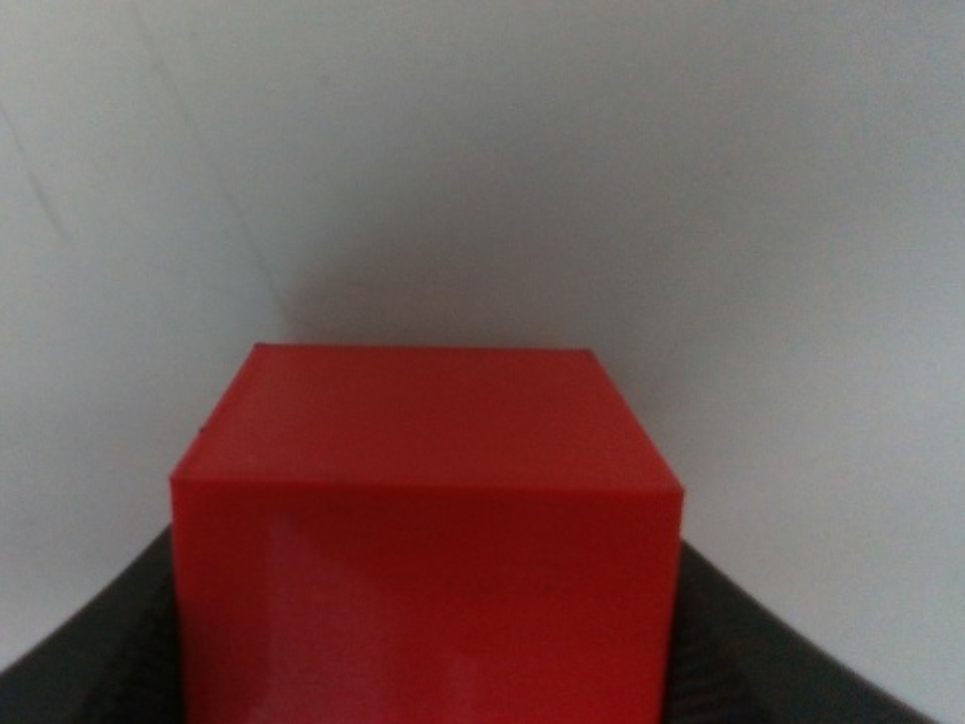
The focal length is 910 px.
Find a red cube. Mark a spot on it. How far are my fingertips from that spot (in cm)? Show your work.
Where the fingertips would meet: at (413, 602), depth ≈ 11.9 cm
Red cube: at (421, 533), depth ≈ 9.3 cm
Ahead = object depth - fingertip depth = 9.3 - 11.9 = -2.6 cm
Right of the fingertips ≈ -0.1 cm
Down from the fingertips ≈ -1.4 cm
Straight-line distance = √(ahead² + right² + down²) = √((-2.6)² + (-0.1)² + (-1.4)²) = 3.0 cm
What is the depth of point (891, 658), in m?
0.15
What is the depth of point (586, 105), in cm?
12.9
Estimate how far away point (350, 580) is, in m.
0.10
